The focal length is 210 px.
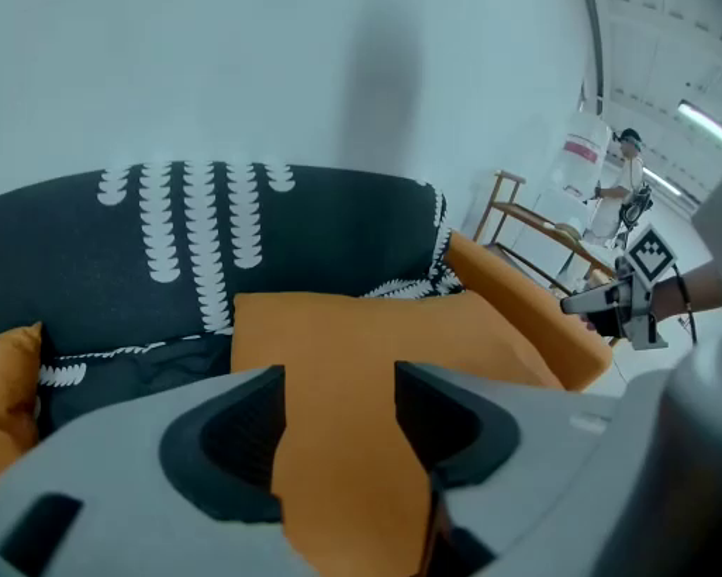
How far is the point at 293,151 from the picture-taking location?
1.071 feet

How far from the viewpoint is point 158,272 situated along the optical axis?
23.4 cm

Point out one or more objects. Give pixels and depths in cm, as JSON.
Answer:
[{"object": "cushion", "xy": [359, 330], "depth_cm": 30.3}]

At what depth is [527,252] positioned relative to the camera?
1.369 metres

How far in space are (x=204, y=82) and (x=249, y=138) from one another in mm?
117

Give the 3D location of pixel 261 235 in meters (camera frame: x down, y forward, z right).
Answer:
(-0.085, 0.316, -0.163)

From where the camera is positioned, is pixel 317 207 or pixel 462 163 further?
pixel 462 163

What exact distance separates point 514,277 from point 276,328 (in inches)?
22.56

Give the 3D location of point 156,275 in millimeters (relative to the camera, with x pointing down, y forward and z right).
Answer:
(-12, 234, -303)

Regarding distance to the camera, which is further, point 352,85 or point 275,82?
point 352,85

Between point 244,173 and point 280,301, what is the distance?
21.2 centimetres

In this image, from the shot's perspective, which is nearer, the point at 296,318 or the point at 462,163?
the point at 296,318

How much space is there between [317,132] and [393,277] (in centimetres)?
39.0

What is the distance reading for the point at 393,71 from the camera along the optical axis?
0.312 meters

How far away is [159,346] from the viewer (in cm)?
27.2

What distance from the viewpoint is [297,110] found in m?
0.281

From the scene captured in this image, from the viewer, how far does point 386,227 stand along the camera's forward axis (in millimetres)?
483

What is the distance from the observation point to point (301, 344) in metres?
0.264
